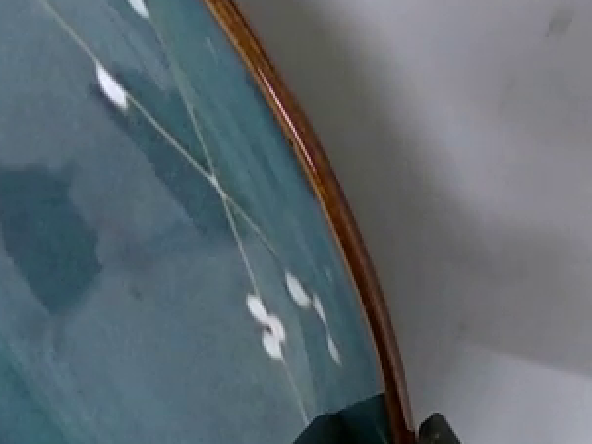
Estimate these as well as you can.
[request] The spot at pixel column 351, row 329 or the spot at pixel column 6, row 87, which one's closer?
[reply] The spot at pixel column 351, row 329
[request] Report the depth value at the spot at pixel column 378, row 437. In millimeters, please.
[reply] About 140 millimetres
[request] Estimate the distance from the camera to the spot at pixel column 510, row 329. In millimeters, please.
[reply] About 151 millimetres
